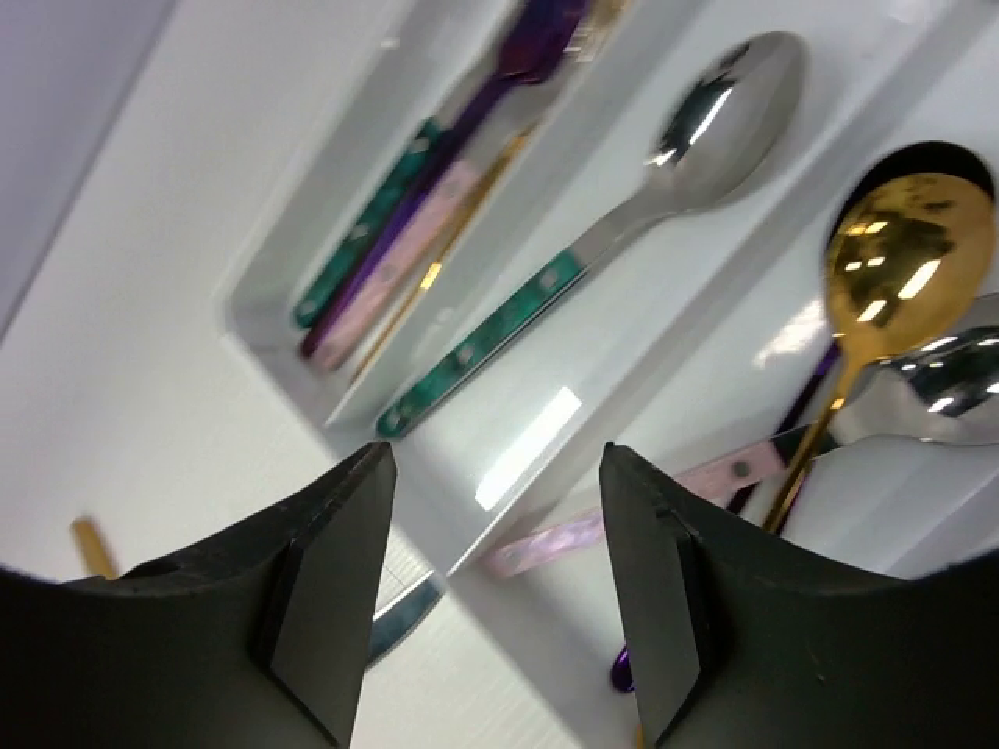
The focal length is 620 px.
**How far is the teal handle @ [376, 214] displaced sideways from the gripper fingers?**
left by 0.053 m

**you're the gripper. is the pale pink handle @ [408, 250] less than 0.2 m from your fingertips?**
yes

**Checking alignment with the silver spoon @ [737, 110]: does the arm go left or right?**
right

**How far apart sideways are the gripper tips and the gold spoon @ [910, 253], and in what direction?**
right by 0.118 m

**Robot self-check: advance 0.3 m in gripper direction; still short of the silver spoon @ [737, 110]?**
no

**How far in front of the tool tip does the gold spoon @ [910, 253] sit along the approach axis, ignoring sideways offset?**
0.058 m

